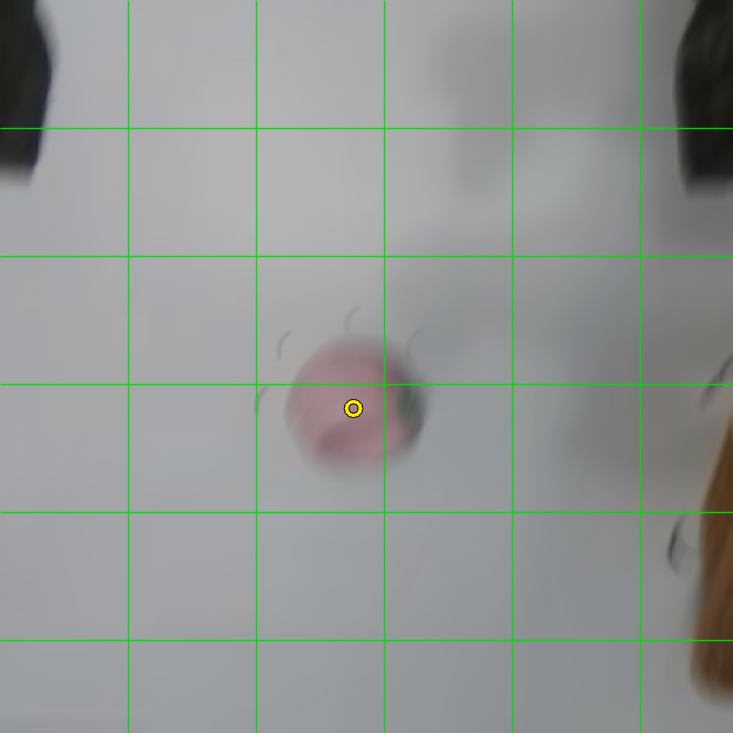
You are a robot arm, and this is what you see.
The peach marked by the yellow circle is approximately 0.06 metres in width.
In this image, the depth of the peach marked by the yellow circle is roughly 0.40 metres.
